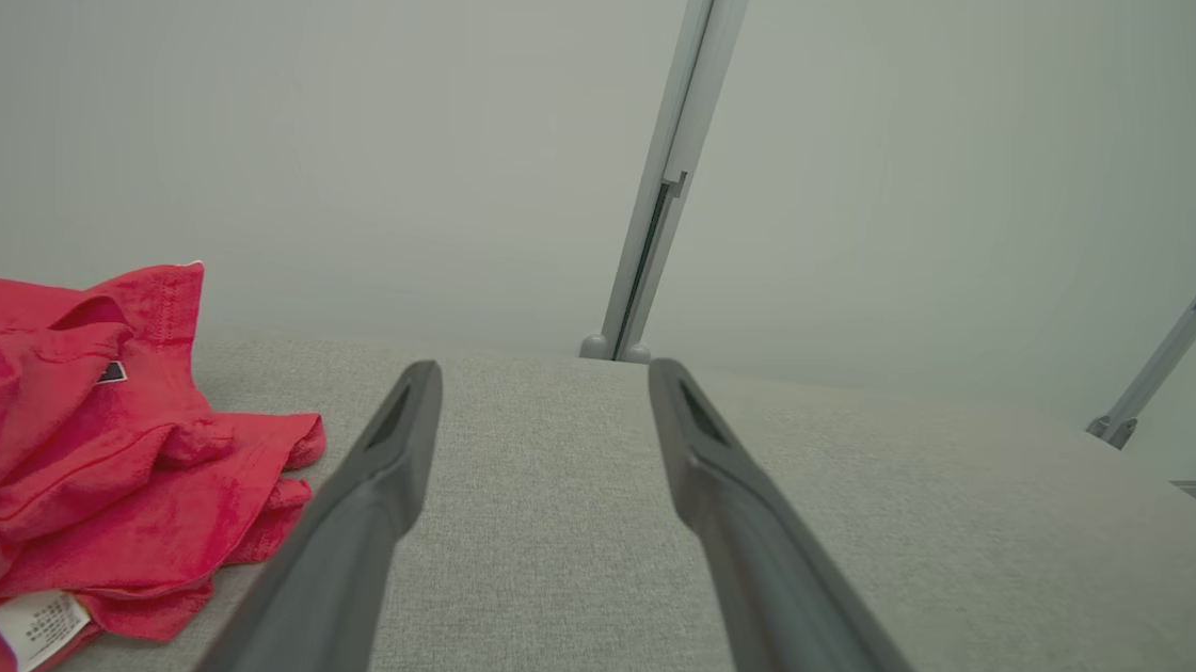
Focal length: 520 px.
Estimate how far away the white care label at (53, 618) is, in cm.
16.5
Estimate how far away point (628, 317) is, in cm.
81.1
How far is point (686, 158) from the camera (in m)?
0.69
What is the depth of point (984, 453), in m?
0.45
